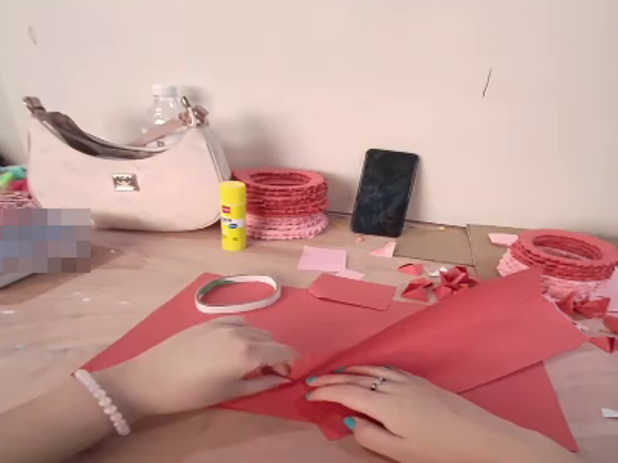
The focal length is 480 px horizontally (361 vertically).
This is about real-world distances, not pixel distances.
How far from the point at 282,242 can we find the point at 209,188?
13.0 cm

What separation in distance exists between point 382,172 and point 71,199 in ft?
1.332

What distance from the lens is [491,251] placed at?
66.0cm

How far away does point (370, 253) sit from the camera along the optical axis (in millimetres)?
629

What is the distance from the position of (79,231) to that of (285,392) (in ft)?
1.240

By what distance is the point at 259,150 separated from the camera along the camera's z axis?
743mm

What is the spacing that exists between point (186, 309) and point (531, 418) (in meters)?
0.338

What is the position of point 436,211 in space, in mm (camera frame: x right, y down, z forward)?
(198, -41, 728)

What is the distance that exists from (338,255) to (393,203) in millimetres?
147

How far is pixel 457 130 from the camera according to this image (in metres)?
0.666

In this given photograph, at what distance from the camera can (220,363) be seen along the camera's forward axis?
31.7cm

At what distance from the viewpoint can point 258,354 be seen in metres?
0.328

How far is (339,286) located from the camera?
545mm

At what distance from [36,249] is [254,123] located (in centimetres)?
35.5

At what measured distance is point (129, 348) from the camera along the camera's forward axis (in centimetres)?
42.1

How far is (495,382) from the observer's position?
1.286 feet

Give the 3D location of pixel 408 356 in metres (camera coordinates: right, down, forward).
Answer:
(0.088, 0.147, 0.407)

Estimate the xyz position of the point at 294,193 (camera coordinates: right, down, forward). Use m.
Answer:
(-0.015, -0.065, 0.637)
